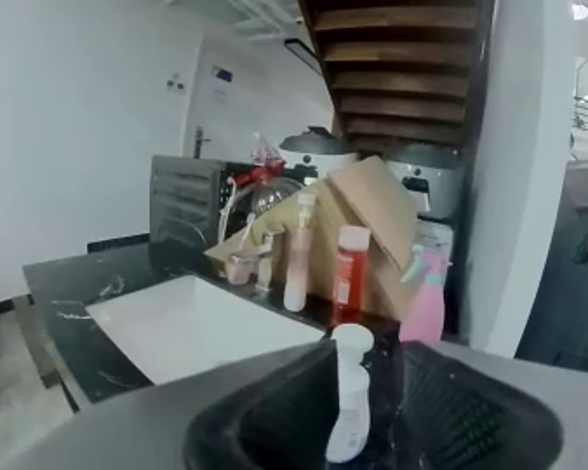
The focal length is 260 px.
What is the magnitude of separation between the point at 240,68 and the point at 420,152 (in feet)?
8.610

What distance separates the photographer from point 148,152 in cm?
240.1

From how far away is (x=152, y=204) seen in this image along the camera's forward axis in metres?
1.296

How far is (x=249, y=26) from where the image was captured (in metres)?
2.545

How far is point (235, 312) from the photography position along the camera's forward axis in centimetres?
66.9

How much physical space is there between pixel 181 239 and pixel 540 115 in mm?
1392

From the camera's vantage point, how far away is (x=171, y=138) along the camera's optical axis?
2552mm

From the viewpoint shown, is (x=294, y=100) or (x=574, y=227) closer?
(x=574, y=227)

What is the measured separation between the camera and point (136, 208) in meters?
2.465

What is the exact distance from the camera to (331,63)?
1.996 meters

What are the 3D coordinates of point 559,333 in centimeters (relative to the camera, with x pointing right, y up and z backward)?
(82.7, -35.2, -54.7)

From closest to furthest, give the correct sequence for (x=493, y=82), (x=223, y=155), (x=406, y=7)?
(x=406, y=7) < (x=493, y=82) < (x=223, y=155)

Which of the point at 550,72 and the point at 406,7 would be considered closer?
the point at 550,72

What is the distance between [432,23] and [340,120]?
1.402 metres

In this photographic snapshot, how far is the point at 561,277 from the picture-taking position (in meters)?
0.563

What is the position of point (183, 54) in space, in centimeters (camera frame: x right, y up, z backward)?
(-119.4, 173.5, -231.5)

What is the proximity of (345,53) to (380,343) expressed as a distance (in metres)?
2.196

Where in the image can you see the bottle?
(350,390)
